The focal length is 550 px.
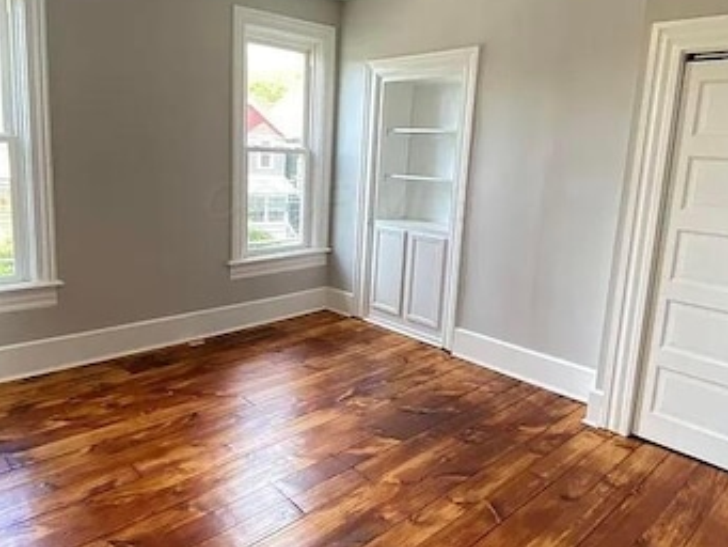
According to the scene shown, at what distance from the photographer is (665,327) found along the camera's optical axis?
2.90m

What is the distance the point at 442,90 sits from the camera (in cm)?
425

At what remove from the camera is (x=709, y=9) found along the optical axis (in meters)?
2.44

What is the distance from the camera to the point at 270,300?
453 centimetres

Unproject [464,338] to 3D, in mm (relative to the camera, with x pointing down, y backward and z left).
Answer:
(428, -4008, -695)

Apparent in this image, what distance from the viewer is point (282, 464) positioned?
263 centimetres

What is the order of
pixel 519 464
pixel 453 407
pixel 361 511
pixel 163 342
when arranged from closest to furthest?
1. pixel 361 511
2. pixel 519 464
3. pixel 453 407
4. pixel 163 342

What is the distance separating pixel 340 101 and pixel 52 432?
10.2 ft

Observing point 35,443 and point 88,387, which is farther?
point 88,387

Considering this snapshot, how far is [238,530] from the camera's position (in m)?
2.19

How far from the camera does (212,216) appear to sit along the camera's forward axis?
13.1ft

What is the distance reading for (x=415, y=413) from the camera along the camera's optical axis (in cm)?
319

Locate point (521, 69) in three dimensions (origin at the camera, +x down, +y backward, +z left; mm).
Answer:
(-1306, -3400, -998)

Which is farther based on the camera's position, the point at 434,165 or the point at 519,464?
the point at 434,165

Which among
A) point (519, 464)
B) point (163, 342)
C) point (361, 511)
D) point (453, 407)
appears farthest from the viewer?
point (163, 342)

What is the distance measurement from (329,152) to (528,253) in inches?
75.4

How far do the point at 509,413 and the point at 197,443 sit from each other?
169 cm

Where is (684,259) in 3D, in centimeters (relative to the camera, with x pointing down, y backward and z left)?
(-9, -277, -155)

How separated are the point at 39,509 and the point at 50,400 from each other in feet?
3.18

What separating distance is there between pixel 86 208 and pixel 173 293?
0.87 meters

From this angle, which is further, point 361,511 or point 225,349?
point 225,349

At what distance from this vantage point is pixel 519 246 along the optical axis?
362 cm

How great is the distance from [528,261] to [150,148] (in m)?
2.58
